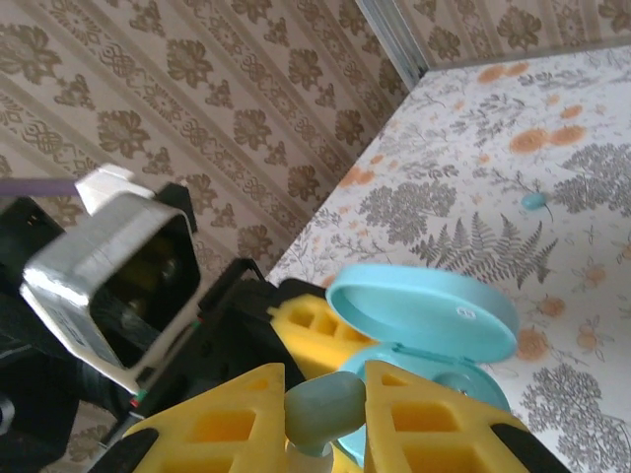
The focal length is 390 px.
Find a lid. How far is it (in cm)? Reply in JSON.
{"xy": [441, 312], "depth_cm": 11.4}
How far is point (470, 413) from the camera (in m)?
0.066
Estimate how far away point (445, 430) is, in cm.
6.9
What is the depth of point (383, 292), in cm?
11.8
